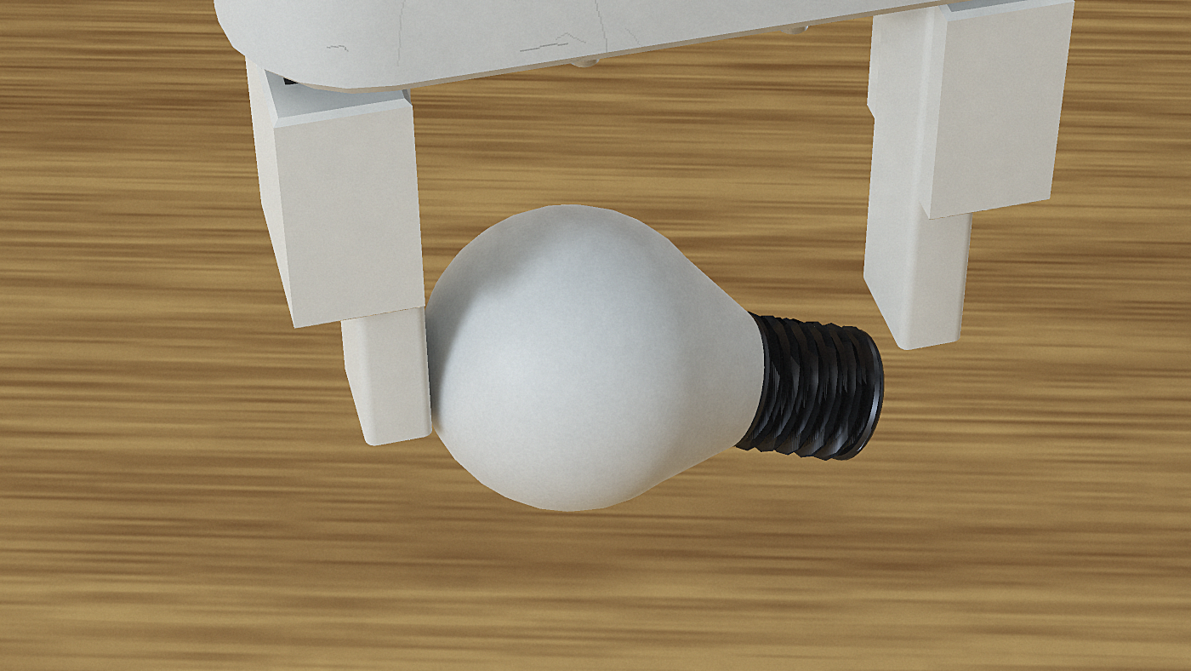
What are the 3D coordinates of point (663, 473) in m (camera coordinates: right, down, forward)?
(0.012, 0.024, 0.499)

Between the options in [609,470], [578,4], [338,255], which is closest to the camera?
[578,4]

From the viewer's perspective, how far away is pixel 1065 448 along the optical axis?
65.6cm

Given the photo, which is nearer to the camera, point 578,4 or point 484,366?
point 578,4

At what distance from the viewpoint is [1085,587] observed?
0.610 m

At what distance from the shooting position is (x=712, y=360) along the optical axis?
496 millimetres

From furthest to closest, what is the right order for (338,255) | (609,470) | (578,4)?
(609,470)
(338,255)
(578,4)

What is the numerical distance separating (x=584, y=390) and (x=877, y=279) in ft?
0.223

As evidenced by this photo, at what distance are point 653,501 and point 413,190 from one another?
199 millimetres

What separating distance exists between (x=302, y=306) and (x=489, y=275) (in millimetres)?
40

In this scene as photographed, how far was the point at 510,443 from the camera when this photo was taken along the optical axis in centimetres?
48.6

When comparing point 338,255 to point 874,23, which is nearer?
point 338,255

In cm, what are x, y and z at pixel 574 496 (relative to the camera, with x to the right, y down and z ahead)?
(-0.4, 2.8, 49.4)

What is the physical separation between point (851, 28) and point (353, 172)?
41.9 centimetres

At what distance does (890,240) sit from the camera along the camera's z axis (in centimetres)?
50.5

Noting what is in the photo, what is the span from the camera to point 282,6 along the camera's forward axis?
1.376 feet

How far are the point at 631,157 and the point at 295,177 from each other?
13.25 inches

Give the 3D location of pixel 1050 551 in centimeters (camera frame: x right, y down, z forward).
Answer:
(10.0, 4.7, 62.1)

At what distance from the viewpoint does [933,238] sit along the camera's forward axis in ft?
1.623

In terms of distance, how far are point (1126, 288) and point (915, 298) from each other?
0.747ft

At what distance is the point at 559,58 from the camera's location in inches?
16.97

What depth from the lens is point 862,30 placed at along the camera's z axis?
843 mm
